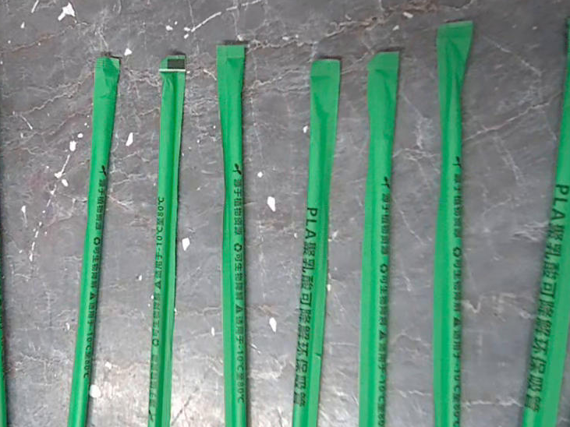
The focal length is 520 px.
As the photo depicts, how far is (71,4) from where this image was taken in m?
0.277

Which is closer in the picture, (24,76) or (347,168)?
(347,168)

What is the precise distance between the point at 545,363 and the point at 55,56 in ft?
0.922

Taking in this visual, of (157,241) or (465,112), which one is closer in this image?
(465,112)

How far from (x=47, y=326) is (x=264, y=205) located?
14.6 cm

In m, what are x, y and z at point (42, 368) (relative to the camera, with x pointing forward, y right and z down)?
(0.295, -0.143, 0.084)

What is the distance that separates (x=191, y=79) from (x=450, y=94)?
0.411 ft

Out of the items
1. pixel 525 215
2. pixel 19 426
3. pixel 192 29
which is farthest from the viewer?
pixel 19 426

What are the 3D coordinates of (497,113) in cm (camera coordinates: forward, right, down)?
(24.5, 9.1, -4.2)

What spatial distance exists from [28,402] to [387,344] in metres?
0.207

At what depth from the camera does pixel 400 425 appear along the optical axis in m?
0.261

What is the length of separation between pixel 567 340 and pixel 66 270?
24.7 centimetres

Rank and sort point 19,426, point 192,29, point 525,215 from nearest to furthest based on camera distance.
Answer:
point 525,215
point 192,29
point 19,426

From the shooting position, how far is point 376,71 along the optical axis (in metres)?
0.251

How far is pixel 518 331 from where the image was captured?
0.250 m

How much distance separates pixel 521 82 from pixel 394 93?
52mm

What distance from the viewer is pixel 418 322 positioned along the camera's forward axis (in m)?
0.256

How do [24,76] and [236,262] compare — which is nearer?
[236,262]

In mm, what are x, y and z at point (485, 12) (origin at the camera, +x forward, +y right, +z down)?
(243, 86, -84)

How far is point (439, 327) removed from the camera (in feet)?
0.834

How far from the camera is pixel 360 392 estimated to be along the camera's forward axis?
262 mm

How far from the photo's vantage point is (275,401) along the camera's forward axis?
271mm

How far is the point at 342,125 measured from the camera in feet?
0.841
